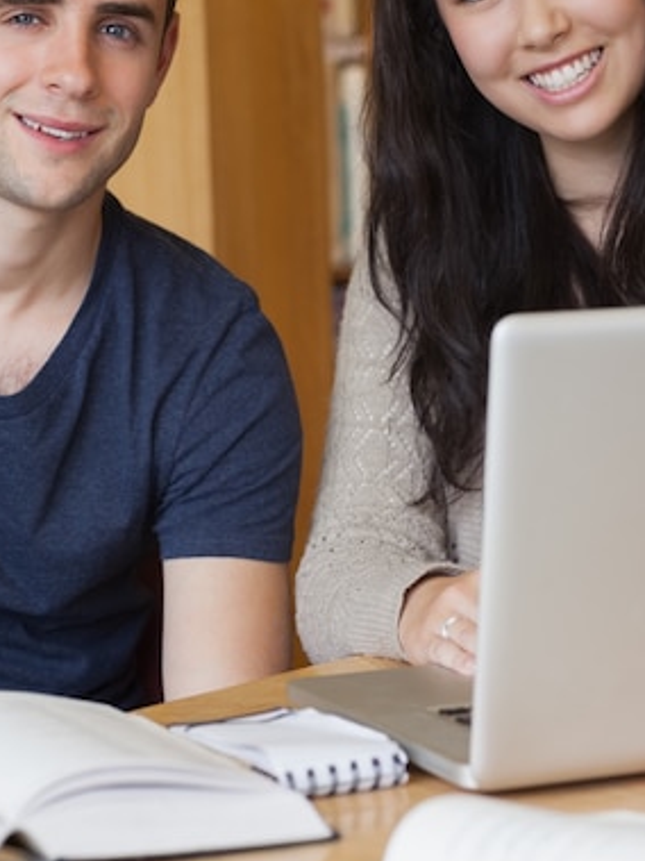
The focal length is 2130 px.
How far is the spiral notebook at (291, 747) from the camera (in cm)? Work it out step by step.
Opposite edges: (193, 724), (387, 789)
Physical span ~ 12.0 cm
Apparent span = sqrt((387 - 193)**2 + (789 - 724)**2) = 205 px
Depth = focal length * physical span / apparent span = 2130 * 12.0 / 205 = 124.7 cm
